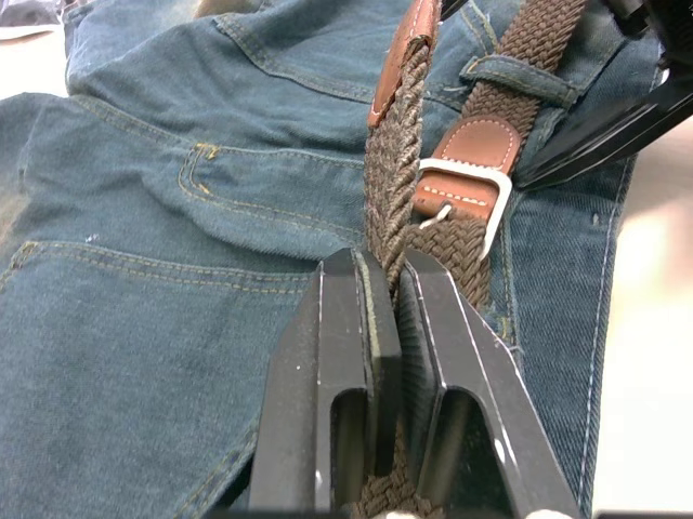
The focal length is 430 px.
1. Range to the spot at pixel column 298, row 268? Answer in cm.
around 18.5cm
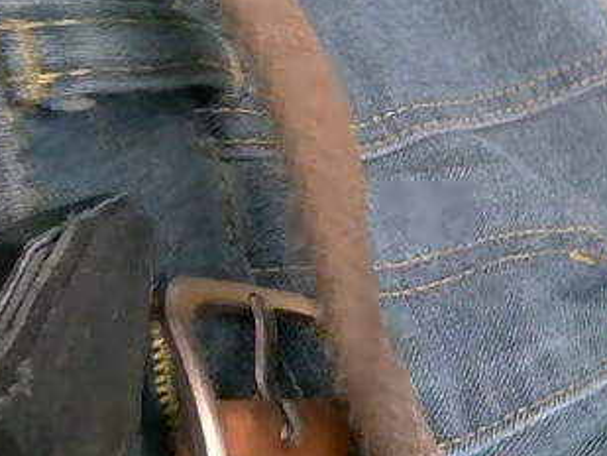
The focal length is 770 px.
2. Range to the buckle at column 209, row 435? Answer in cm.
around 9.2cm
